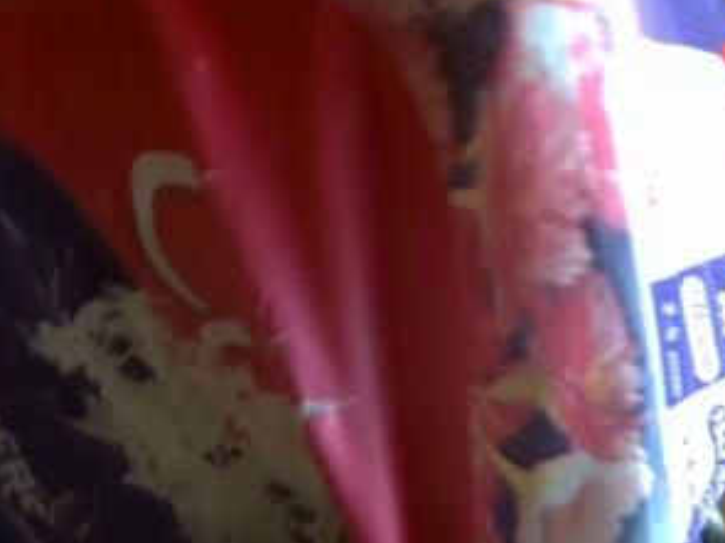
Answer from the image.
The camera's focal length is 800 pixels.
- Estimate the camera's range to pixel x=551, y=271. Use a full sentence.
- Seen from the camera, pixel x=551, y=271 lies at a depth of 0.064 m.
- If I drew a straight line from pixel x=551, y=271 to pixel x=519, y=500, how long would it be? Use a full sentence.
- The distance separating pixel x=551, y=271 and pixel x=519, y=500 is roughly 0.019 m.
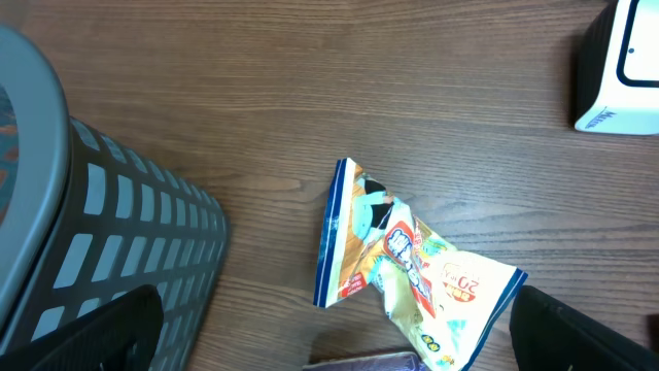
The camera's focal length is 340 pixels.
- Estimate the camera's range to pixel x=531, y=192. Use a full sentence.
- Seen from the camera, pixel x=531, y=192 lies at a depth of 0.359 m.
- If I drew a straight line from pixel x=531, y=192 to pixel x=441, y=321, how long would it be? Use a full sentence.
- The distance separating pixel x=531, y=192 and pixel x=441, y=321 is roughly 0.178 m.
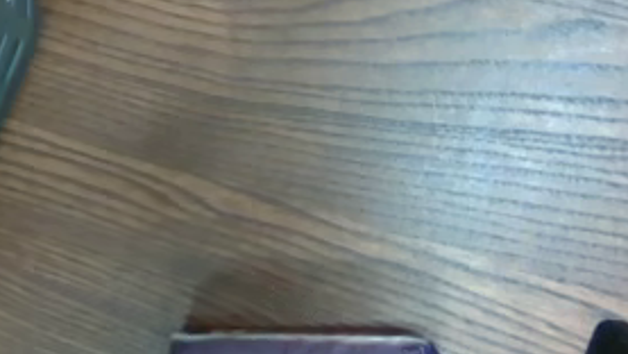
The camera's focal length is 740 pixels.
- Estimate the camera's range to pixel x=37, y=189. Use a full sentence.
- Seen from the camera, pixel x=37, y=189 lies at a depth of 0.363 m.
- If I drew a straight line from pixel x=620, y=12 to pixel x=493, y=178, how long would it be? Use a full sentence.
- The distance separating pixel x=620, y=12 and pixel x=493, y=178 is roughly 0.094 m.
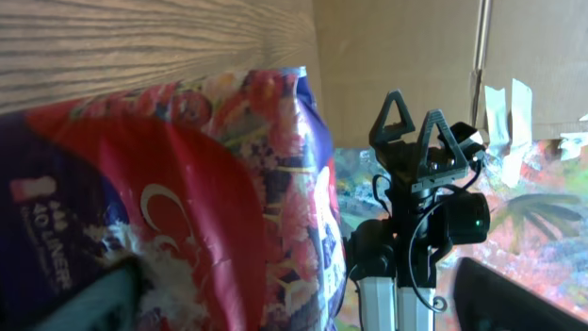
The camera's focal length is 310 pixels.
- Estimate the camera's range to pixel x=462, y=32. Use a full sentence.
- Seen from the camera, pixel x=462, y=32 lies at a depth of 0.824 m.
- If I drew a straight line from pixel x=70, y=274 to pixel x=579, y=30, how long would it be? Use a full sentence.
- The distance separating pixel x=70, y=274 and pixel x=579, y=30 is roughly 1.095 m.
